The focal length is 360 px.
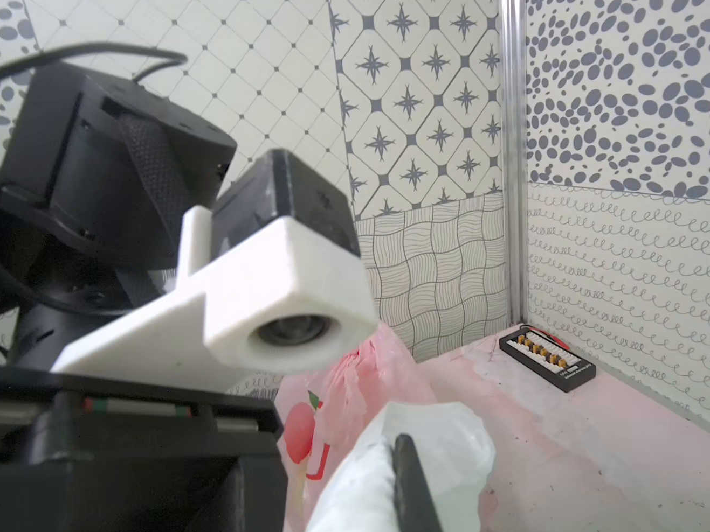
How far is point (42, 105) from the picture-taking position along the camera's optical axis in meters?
0.149

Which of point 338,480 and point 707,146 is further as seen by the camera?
point 707,146

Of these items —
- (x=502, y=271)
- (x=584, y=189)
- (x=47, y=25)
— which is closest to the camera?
(x=47, y=25)

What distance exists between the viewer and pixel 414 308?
27.12 inches

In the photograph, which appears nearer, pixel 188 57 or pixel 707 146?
pixel 707 146

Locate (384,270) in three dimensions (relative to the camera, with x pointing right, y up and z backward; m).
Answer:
(0.056, -0.006, -0.647)

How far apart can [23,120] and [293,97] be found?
42.3cm

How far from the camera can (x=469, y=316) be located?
73.8 cm

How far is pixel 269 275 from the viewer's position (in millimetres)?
77

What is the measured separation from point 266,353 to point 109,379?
0.184 ft

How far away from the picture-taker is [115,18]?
45.2 centimetres

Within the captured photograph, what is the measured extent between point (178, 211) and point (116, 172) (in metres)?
0.025

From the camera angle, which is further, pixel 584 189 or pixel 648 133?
pixel 584 189

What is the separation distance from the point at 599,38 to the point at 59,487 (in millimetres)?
664

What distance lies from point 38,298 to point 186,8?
0.451 m

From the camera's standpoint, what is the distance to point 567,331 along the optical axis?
65.0 cm

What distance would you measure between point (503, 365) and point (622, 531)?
0.892ft

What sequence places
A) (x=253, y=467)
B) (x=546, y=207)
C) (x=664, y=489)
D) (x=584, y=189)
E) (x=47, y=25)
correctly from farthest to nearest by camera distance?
(x=546, y=207) > (x=584, y=189) > (x=47, y=25) > (x=664, y=489) > (x=253, y=467)

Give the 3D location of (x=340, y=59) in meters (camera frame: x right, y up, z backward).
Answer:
(-0.019, 0.290, -0.538)

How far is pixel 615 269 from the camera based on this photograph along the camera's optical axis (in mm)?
527

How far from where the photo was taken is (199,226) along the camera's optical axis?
10.3 centimetres

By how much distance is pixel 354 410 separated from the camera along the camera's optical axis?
35.9cm

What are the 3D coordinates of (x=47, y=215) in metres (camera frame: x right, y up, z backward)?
(-0.120, 0.019, -0.153)
